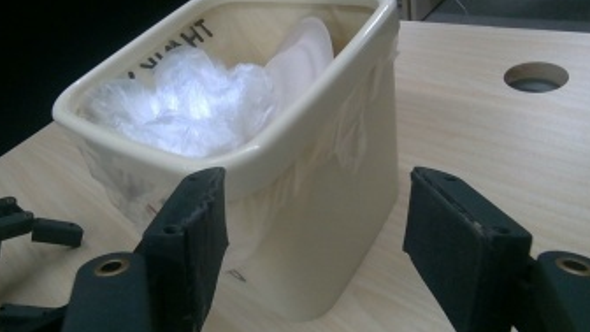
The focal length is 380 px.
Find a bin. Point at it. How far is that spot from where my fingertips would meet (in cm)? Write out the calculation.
Where the fingertips would meet: at (312, 189), depth ~ 11.2 cm
Bin: at (311, 173), depth ~ 17.3 cm
Ahead = object depth - fingertip depth = 17.3 - 11.2 = 6.1 cm
Right of the fingertips ~ 0.5 cm
Down from the fingertips ~ -0.4 cm
Distance = sqrt(ahead**2 + right**2 + down**2) = sqrt(6.1**2 + 0.5**2 + (-0.4)**2) = 6.1 cm
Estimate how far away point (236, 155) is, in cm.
14.0
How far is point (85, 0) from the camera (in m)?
1.054
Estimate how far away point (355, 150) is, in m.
0.201
